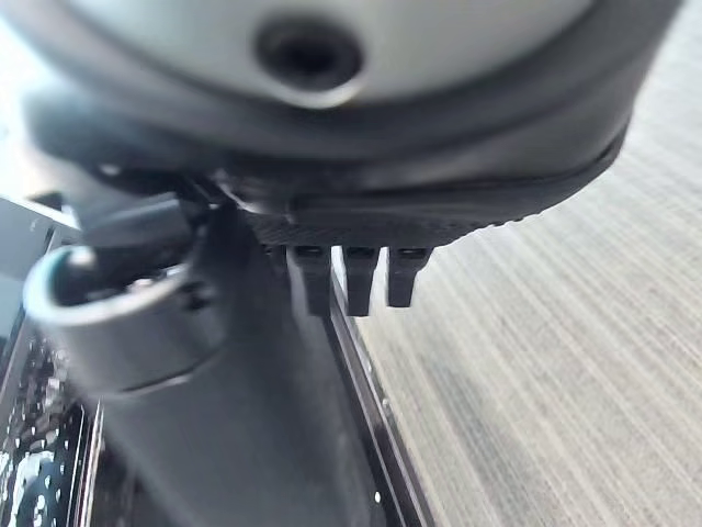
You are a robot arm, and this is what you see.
Give me the depth of the spot at (374, 174). Roughly is fine. Tell me briefly. Looking through the camera, the spot at (374, 174) is about 5 centimetres away.
Where along the depth axis is the spot at (461, 234), counting from the camera? Roughly is fine. Tell me briefly. The camera is separated from the spot at (461, 234) by 8 centimetres.
Would you say the spot at (313, 304) sits under 4.6 centimetres away from the camera? no
How far off is the spot at (218, 343) from whoever took this picture? Roughly is fine. Tell me briefly. The spot at (218, 343) appears at a camera distance of 6 centimetres.
depth of the spot at (285, 374)
Roughly is fine. Tell me briefly. In this image, the depth of the spot at (285, 374) is roughly 8 centimetres.
The spot at (482, 212) is how far from the camera? Roughly is fine. Tell me briefly. Seen from the camera, the spot at (482, 212) lies at a depth of 6 centimetres.
Check whether the distance from the camera to the spot at (261, 461) exceeds 15 centimetres. no
